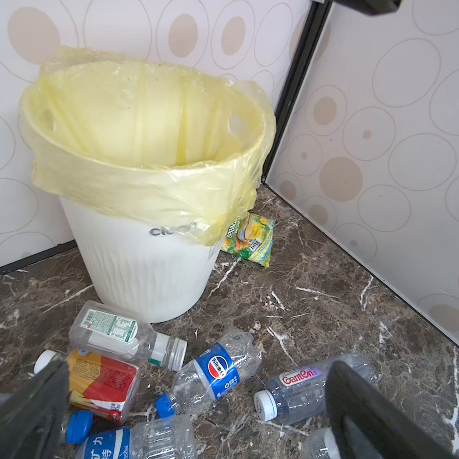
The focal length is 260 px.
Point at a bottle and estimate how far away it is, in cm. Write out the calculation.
Location: (229, 362)
Opposite edges: (159, 415), (252, 344)
Apparent size = √((252 - 159)² + (415 - 344)²) = 117 px
Real size ≈ 14.9 cm
Distance from the camera = focal length · real size / apparent size = 260 · 14.9 / 117 = 33.1 cm
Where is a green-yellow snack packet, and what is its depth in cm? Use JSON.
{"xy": [247, 241], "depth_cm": 54.3}
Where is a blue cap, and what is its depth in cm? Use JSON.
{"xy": [82, 419], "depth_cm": 30.0}
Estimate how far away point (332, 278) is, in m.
0.544
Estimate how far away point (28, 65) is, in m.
0.338
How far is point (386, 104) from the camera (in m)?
0.510
